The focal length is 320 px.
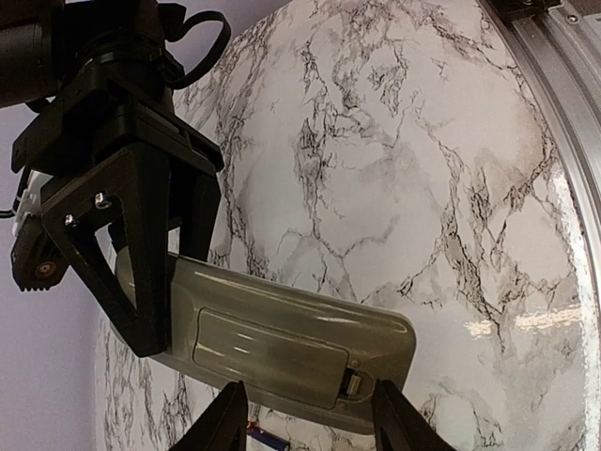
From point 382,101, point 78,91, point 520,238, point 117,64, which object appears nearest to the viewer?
point 78,91

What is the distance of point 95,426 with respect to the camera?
44.0cm

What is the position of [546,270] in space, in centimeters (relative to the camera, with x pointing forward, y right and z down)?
(15.7, 14.8, 2.3)

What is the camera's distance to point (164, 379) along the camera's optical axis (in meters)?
0.336

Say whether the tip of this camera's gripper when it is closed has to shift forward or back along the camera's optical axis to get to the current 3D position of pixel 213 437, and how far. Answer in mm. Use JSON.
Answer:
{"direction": "back", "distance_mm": 32}

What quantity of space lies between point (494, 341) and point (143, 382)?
420mm

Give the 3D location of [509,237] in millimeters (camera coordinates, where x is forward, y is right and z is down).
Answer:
(177, 132, 3)

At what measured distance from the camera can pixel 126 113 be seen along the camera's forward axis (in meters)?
0.096

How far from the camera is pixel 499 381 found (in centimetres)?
15.4

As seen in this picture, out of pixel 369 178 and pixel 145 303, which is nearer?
pixel 145 303

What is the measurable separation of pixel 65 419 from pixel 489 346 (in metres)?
0.697

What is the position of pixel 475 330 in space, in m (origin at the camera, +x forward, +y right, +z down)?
(0.174, 0.106, 0.062)

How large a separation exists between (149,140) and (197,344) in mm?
78

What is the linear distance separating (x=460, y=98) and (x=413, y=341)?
8.36 inches

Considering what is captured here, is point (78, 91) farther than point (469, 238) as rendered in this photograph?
No

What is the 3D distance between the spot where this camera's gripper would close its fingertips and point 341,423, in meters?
0.020

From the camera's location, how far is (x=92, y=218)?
109mm

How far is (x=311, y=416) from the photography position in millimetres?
101

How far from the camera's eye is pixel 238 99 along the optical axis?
415 millimetres

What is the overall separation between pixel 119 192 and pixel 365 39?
0.318m

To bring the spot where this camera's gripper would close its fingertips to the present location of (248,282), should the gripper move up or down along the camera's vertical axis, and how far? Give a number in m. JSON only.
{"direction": "up", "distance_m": 0.035}

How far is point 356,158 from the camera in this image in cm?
26.7

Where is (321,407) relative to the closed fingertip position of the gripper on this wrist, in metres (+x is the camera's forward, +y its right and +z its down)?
(0.006, 0.004, 0.008)

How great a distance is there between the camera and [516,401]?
14.3cm

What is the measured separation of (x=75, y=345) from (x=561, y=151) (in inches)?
29.94

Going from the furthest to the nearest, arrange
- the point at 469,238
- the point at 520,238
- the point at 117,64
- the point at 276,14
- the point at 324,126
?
the point at 276,14 > the point at 324,126 > the point at 469,238 > the point at 520,238 > the point at 117,64

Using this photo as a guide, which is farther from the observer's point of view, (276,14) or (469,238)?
(276,14)
